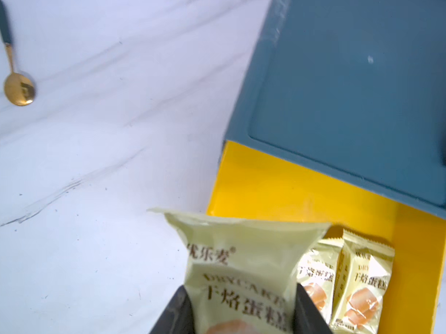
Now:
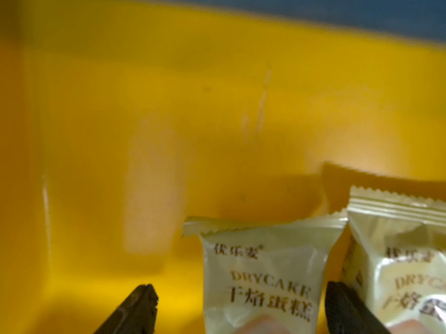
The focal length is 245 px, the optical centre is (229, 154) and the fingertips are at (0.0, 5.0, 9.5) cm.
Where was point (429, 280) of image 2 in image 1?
[370, 268]
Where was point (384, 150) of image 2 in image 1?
[352, 219]
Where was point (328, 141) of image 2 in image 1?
[335, 214]
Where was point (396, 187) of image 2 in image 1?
[357, 233]
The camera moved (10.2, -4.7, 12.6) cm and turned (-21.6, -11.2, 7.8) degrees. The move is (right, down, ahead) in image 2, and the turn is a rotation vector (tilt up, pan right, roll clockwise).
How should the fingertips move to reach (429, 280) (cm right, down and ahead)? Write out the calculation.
Same point in image 1: (370, 268)
Lens distortion: small, but non-square pixels can throw off triangulation
Depth ≈ 8.5 cm
Right of the camera ≈ 6.9 cm
Down from the camera ≈ 4.1 cm
From the fingertips = (right, down, depth) − fingertips = (6.9, 4.1, 8.5) − (0.0, 5.0, 9.5) = (6.9, -0.9, -1.0) cm
Would the fingertips close on that exact spot? no
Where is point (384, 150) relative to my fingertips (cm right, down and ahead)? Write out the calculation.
Same point in image 1: (352, 219)
Lens distortion: small, but non-square pixels can throw off triangulation
Depth ≈ 9.7 cm
Right of the camera = (x − centre x) × depth ÷ focal length = (384 − 229) × 9.7 ÷ 245 = 6.1 cm
Down from the camera = (y − centre y) × depth ÷ focal length = (150 − 154) × 9.7 ÷ 245 = -0.2 cm
From the fingertips = (right, down, depth) − fingertips = (6.1, -0.2, 9.7) − (0.0, 5.0, 9.5) = (6.1, -5.2, 0.2) cm
Would the fingertips close on that exact spot? no
